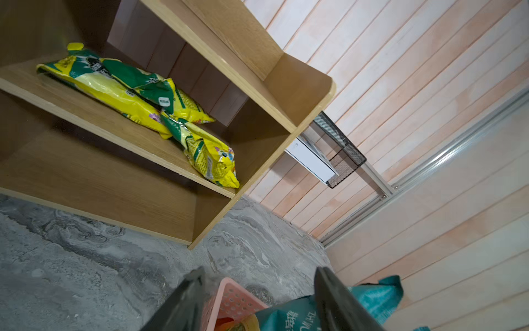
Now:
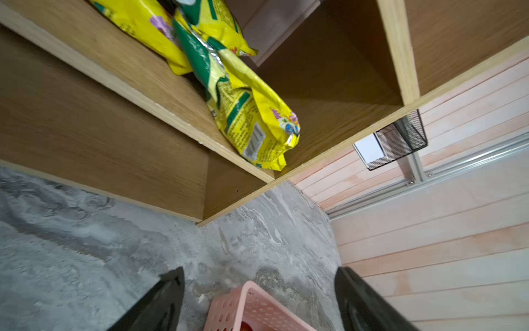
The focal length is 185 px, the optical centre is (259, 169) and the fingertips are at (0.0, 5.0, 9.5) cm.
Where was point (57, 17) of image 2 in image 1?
[106, 122]
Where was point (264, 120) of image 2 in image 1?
[210, 152]
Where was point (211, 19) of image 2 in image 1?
[182, 108]
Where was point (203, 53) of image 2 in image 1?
[176, 126]
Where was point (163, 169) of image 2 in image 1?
[160, 206]
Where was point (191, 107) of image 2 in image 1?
[173, 155]
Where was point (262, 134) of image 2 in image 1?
[211, 160]
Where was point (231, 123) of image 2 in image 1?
[196, 159]
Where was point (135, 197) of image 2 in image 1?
[141, 225]
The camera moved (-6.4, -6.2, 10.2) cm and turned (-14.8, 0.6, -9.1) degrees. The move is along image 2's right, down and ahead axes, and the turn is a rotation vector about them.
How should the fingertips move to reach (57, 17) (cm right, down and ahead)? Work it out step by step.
In image 1: (106, 122)
Lens distortion: small
With the camera's turn undone = (106, 122) rotated by (14.8, -0.6, 9.1) degrees = (97, 37)
Shift in x = 97 − 57 = 40 px
Pixels from centre = 97 − 259 = -162 px
Depth = (focal length × move right − pixels from centre × move ahead) / shift = (185 × (-6.4) − (-162) × 10.2) / 40 = (-1184 − (-1652.4)) / 40 = 468.4 / 40 = 11.7 cm
Right of the camera ≈ -12.8 cm
Down from the camera ≈ -9.0 cm
Offset = (right, down, depth) − fingertips = (-12.8, -9.0, 11.7) − (0.0, 5.0, 9.5) = (-12.8, -14.0, 2.2) cm
If I closed now, would that point be between the fingertips? no
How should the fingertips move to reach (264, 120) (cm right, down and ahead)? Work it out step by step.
In image 1: (210, 152)
Lens distortion: small
With the camera's turn undone = (210, 152) rotated by (14.8, -0.6, 9.1) degrees = (212, 93)
Shift in x = 212 − 264 = -52 px
Pixels from centre = 212 − 259 = -47 px
Depth = (focal length × move right − pixels from centre × move ahead) / shift = (185 × (-6.4) − (-47) × 10.2) / (-52) = (-1184 − (-479.4)) / (-52) = -704.6 / (-52) = 13.6 cm
Right of the camera ≈ 0.3 cm
Down from the camera ≈ -3.3 cm
Offset = (right, down, depth) − fingertips = (0.3, -3.3, 13.6) − (0.0, 5.0, 9.5) = (0.3, -8.3, 4.1) cm
If I closed now, would that point be between the fingertips? no
